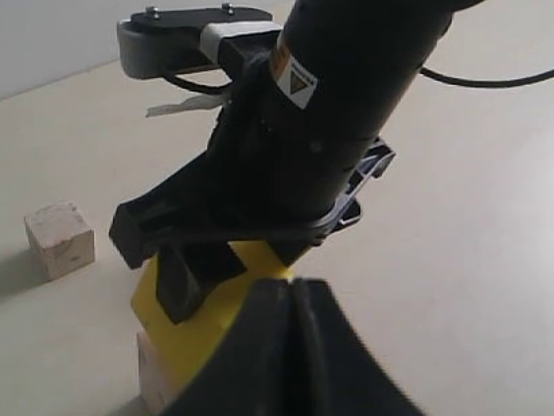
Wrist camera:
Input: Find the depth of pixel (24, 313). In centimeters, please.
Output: 51 cm
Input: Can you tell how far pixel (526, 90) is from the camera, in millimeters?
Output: 774 mm
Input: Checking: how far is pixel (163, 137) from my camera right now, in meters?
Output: 0.66 m
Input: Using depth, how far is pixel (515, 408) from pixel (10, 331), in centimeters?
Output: 38 cm
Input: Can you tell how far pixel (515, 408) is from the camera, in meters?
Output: 0.50 m
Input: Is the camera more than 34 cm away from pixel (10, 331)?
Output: yes
